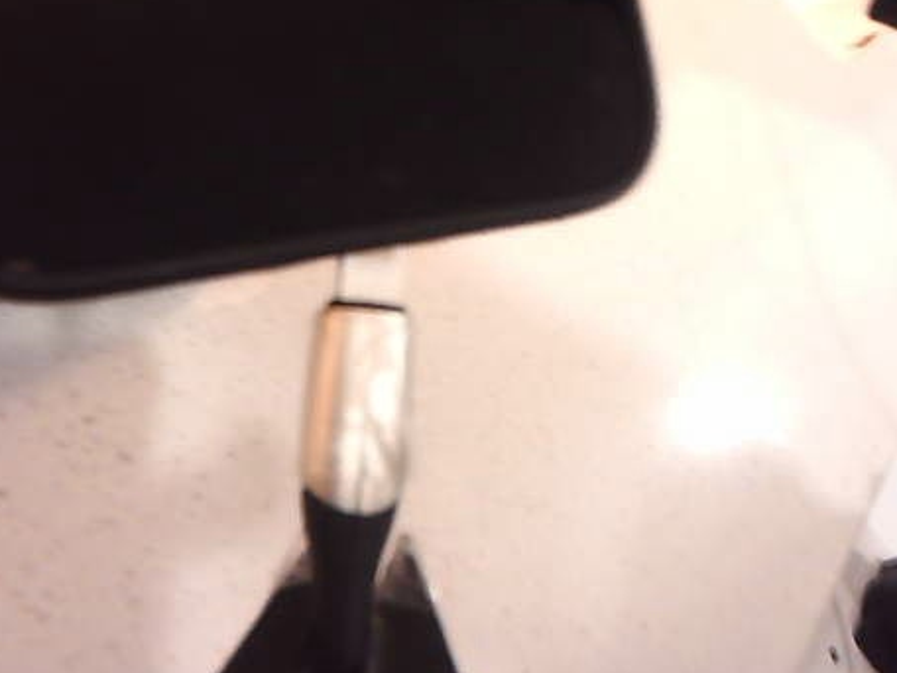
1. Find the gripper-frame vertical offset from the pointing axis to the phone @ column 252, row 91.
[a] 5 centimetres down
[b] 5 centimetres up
[b] 5 centimetres up
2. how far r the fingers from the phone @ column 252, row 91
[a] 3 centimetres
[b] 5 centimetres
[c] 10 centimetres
[b] 5 centimetres
